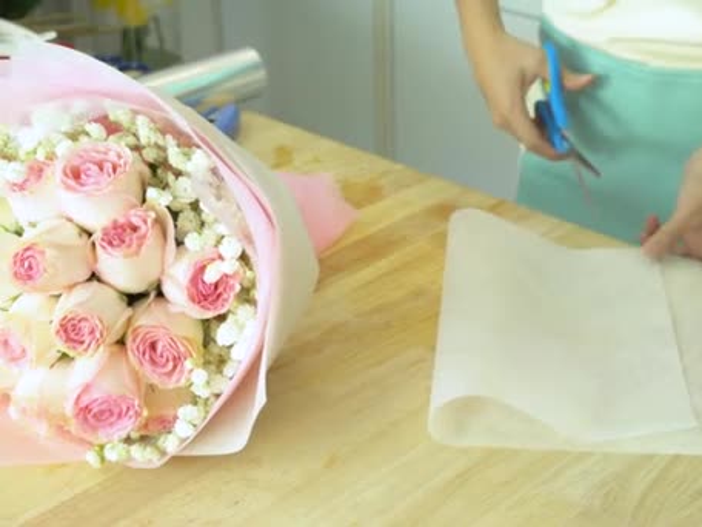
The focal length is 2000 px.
How big is the scissors located at (x=559, y=117) along its longest side?
a: 0.09 m
b: 0.17 m
-> b
Quick check: how far is the mint green apron located at (x=659, y=148) from the scissors located at (x=559, y=117)?
a: 0.07 m
b: 0.14 m
-> b
